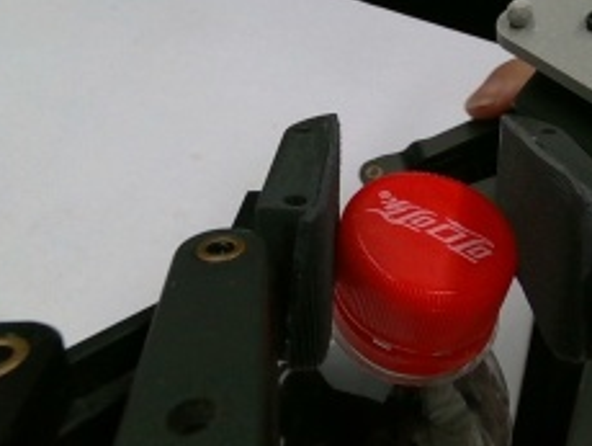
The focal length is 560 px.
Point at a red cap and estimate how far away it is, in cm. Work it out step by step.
Location: (428, 248)
Opposite edges: (386, 371), (449, 181)
Span in the image = √((449 - 386)² + (371 - 181)²) = 200 px
True span ≈ 3.4 cm
Depth = focal length · true span / span in the image = 560 · 3.4 / 200 = 9.5 cm
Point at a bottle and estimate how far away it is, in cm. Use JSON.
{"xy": [420, 357], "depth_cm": 9.2}
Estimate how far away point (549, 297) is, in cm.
8.9
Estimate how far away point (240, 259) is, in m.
0.07
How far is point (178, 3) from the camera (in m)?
0.48
